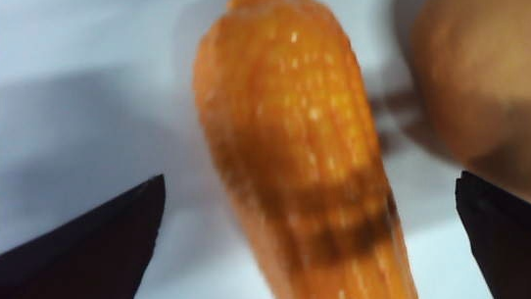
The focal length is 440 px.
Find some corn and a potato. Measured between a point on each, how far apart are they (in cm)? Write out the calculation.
Corn: at (281, 102), depth ~ 10.9 cm
Potato: at (514, 38), depth ~ 12.3 cm
Difference across the image ~ 6.6 cm
Depth difference = 12.3 - 10.9 = 1.4 cm
Total distance = sqrt(difference across the image**2 + depth difference**2) = sqrt(6.6**2 + 1.4**2) = 6.7 cm
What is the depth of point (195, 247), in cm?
16.2
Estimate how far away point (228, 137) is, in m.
0.116
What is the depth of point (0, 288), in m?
0.071
